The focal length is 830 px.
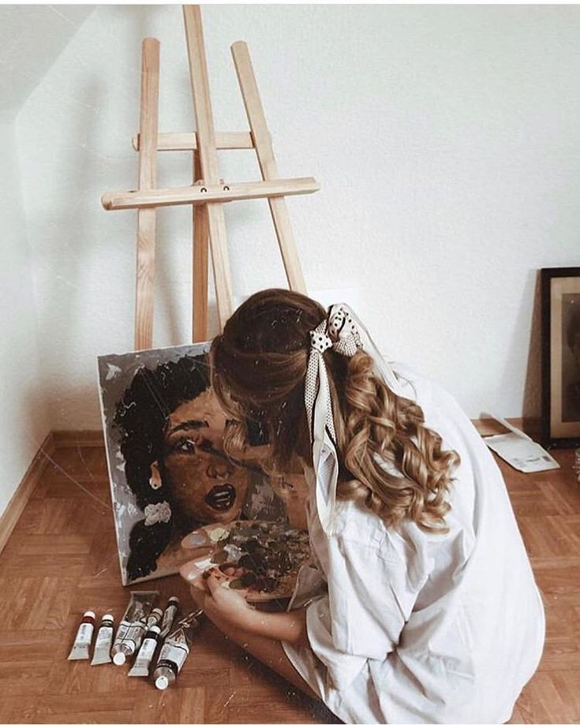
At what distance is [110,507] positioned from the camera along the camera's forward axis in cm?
182

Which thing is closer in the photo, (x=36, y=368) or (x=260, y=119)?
(x=260, y=119)

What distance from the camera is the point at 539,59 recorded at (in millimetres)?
1839

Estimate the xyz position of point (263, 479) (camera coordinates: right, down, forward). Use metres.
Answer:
(-0.05, 0.23, 1.62)

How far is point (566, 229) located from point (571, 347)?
0.94ft

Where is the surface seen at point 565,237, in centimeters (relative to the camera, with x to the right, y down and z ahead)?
(67, -30, 200)

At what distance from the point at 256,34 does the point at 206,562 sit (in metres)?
1.10

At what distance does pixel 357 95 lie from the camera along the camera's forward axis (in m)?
1.83

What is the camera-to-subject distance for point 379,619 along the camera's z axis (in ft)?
3.83

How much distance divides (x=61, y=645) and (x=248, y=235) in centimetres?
97

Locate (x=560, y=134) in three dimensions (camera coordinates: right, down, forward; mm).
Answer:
(623, -525, 1907)

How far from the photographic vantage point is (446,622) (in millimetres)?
1129

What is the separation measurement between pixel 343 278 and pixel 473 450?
874 mm

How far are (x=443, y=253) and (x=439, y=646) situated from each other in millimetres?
1068

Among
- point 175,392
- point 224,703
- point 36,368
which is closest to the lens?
point 224,703

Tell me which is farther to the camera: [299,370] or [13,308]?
[13,308]

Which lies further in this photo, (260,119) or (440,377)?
(440,377)

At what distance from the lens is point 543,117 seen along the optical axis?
1888 millimetres

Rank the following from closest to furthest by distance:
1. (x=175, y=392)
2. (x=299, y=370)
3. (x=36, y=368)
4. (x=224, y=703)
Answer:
(x=299, y=370), (x=224, y=703), (x=175, y=392), (x=36, y=368)

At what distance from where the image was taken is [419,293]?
2004 millimetres

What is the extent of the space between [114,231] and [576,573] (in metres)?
1.23

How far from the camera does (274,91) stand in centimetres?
181

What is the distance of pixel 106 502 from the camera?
1846mm
